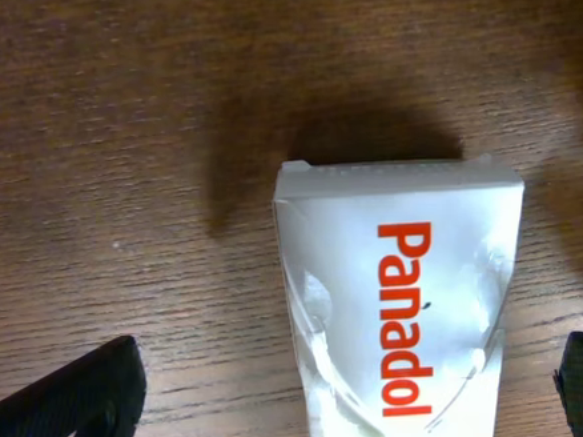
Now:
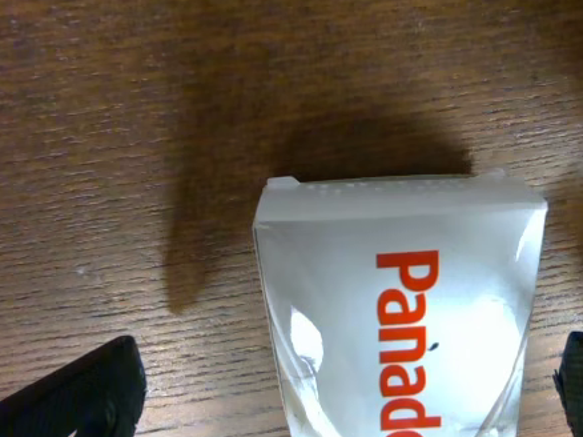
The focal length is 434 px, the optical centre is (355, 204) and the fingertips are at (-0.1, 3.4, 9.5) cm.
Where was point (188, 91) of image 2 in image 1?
[213, 85]
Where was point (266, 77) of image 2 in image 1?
[282, 73]
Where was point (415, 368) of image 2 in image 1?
[411, 324]
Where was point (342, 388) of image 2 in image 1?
[348, 341]
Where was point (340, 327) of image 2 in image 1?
[346, 287]
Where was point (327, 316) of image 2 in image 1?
[335, 278]
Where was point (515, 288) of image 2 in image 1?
[498, 256]
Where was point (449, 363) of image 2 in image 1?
[440, 320]
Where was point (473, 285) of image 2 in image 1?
[461, 253]
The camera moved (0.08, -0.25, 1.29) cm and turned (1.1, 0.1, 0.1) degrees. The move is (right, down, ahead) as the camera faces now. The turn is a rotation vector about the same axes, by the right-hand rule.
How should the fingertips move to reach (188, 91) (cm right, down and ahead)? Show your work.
In image 1: (213, 85)
Lens distortion: small
Corrected for the turn = (213, 85) rotated by (-1.1, -0.1, -0.1) degrees = (213, 94)
Parallax in x = 213 − 188 = 25 px
Pixels from centre = 213 − 355 = -142 px
Depth = (focal length × move right − pixels from centre × move ahead) ÷ parallax = (434 × 0.08 − (-142) × 1.29) ÷ 25 = (34.72 − (-183.18)) ÷ 25 = 217.9 ÷ 25 = 8.7 cm
Right of the camera = (x − centre x) × depth ÷ focal length = (188 − 355) × 8.7 ÷ 434 = -3.3 cm
Down from the camera = (y − centre y) × depth ÷ focal length = (91 − 204) × 8.7 ÷ 434 = -2.3 cm
Offset = (right, down, depth) − fingertips = (-3.3, -2.3, 8.7) − (-0.1, 3.4, 9.5) = (-3.2, -5.7, -0.8) cm
Would the fingertips close on that exact spot? no
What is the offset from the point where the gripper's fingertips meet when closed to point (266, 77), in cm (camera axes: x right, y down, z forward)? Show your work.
In image 1: (282, 73)
Lens distortion: small
Corrected for the turn = (282, 73) rotated by (-1.1, -0.1, -0.1) degrees = (281, 82)
Parallax in x = 281 − 266 = 15 px
Pixels from centre = 281 − 355 = -74 px
Depth = (focal length × move right − pixels from centre × move ahead) ÷ parallax = (434 × 0.08 − (-74) × 1.29) ÷ 15 = (34.72 − (-95.46)) ÷ 15 = 130.18 ÷ 15 = 8.7 cm
Right of the camera = (x − centre x) × depth ÷ focal length = (266 − 355) × 8.7 ÷ 434 = -1.8 cm
Down from the camera = (y − centre y) × depth ÷ focal length = (77 − 204) × 8.7 ÷ 434 = -2.5 cm
Offset = (right, down, depth) − fingertips = (-1.8, -2.5, 8.7) − (-0.1, 3.4, 9.5) = (-1.7, -5.9, -0.8) cm
Would the fingertips close on that exact spot? no
